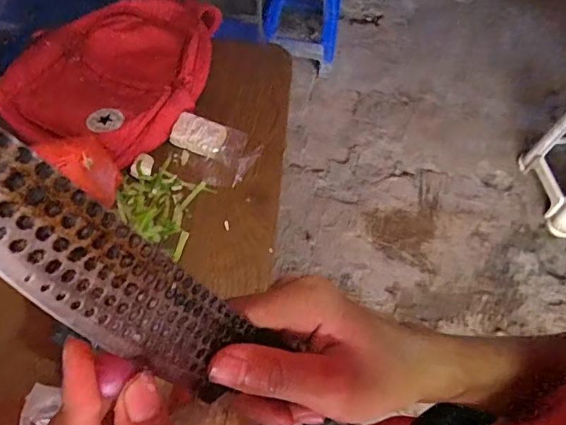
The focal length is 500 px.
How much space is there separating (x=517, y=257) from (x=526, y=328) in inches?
10.48

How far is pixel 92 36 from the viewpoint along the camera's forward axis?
1060mm

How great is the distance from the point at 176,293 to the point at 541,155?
202.0 cm

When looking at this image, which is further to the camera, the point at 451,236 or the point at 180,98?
the point at 451,236

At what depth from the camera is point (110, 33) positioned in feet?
3.508

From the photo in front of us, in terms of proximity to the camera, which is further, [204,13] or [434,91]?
[434,91]

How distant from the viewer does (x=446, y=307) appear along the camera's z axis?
162.9 centimetres

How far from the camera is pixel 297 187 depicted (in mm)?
1837

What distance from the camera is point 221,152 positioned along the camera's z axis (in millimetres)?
940

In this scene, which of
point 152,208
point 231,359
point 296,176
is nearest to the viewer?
point 231,359

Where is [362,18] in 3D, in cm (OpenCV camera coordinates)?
(41.0, -100.5, 256.6)

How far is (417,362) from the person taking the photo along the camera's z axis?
261 mm

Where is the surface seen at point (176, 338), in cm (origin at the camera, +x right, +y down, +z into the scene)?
(-4.1, 4.7, 18.9)

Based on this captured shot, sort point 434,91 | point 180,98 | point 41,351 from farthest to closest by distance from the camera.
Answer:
point 434,91 > point 180,98 > point 41,351

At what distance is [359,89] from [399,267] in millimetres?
869

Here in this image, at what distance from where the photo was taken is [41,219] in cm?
12.9

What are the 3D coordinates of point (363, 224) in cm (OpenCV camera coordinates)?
(28.2, 4.0, 178.1)

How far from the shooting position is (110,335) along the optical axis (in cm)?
16.5

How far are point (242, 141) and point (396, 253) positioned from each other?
93.4 centimetres

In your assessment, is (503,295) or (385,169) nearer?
(503,295)

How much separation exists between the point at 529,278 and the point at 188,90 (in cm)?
133.8

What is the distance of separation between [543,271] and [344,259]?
2.247 ft

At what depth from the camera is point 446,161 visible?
1.995 m
